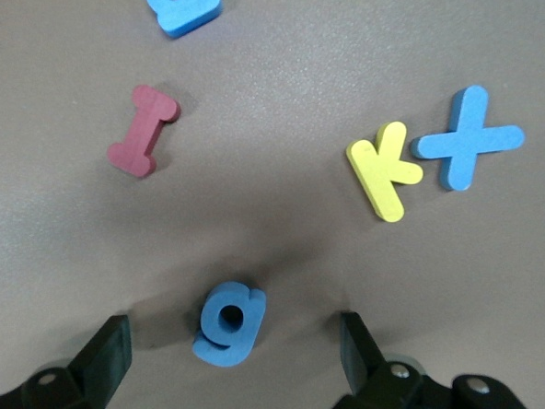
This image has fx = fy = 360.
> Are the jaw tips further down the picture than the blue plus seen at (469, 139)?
yes
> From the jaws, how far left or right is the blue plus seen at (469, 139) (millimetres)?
right: 86
